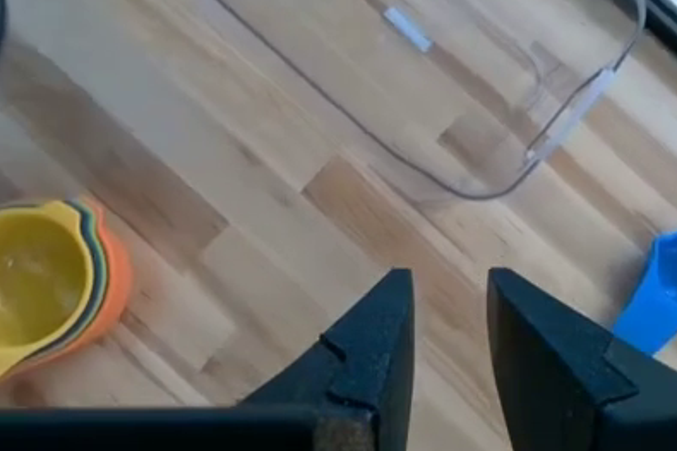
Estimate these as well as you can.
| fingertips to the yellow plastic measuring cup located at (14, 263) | 11.2 in |
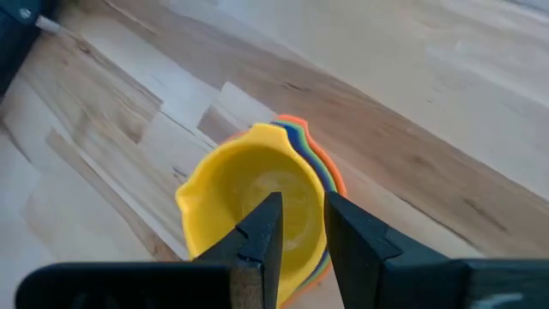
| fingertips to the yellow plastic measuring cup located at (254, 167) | 2.1 in |
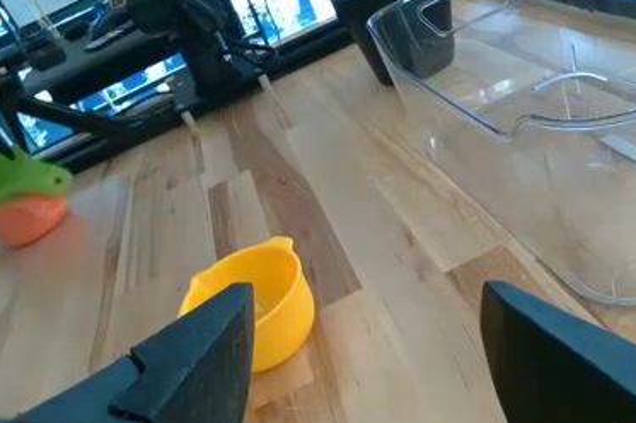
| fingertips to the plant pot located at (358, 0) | 17.6 in |
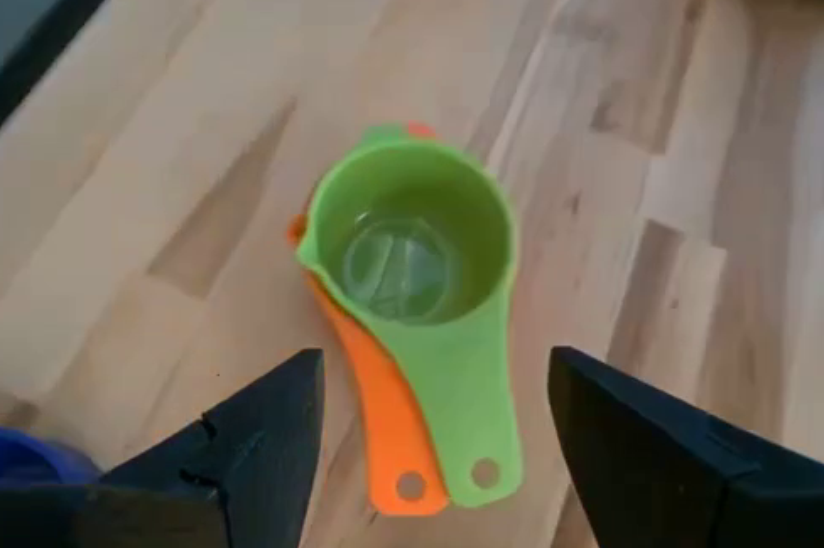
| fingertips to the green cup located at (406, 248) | 6.0 in |
